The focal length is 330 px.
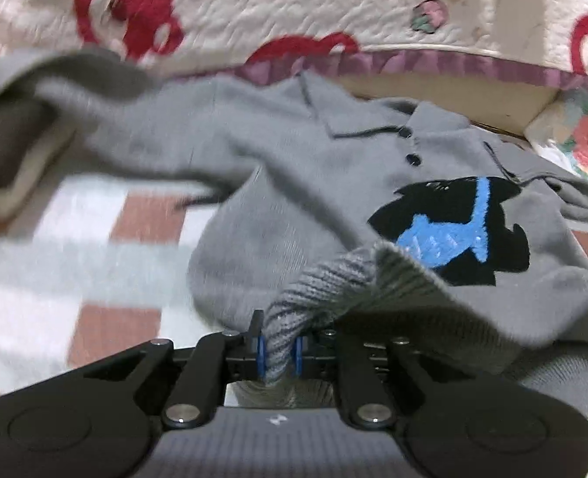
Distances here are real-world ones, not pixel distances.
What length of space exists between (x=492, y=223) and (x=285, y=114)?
28.3 cm

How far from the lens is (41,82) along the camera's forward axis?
229mm

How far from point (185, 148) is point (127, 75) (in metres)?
0.135

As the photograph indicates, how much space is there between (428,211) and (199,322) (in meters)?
0.215

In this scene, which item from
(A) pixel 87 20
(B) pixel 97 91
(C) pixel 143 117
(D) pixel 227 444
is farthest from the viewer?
(A) pixel 87 20

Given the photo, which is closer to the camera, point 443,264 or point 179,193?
point 443,264

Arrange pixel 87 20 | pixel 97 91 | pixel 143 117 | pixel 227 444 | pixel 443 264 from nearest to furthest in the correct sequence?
1. pixel 227 444
2. pixel 443 264
3. pixel 97 91
4. pixel 143 117
5. pixel 87 20

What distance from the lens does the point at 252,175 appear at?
0.300m

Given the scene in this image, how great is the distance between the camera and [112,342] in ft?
0.638

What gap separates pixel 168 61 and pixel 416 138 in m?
0.425

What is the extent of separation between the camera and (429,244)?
0.855 ft

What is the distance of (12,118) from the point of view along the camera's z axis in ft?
0.713

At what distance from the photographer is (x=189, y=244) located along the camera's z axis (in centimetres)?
26.6

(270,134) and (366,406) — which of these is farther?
(270,134)

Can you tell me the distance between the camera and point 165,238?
0.877 feet

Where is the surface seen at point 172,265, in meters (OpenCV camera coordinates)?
(-0.097, 0.021, 0.249)

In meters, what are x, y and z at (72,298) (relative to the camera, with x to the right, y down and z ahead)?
(-0.173, 0.046, 0.212)

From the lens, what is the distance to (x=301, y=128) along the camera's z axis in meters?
0.385

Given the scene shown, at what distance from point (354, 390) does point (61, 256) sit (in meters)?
0.275

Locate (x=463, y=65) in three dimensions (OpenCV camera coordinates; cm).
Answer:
(31.8, -32.2, 49.0)

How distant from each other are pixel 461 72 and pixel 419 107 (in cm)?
17.9

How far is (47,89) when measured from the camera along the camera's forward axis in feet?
0.767

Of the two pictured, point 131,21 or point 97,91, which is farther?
point 131,21
